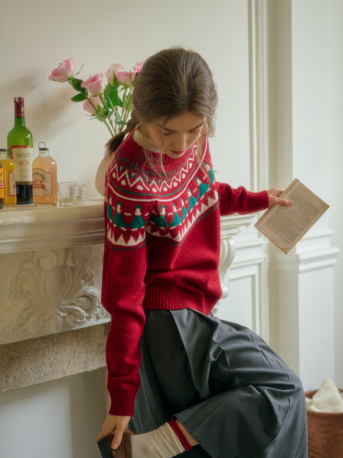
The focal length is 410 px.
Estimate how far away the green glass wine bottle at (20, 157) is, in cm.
121.2
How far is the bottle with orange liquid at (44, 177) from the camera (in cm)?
121.3
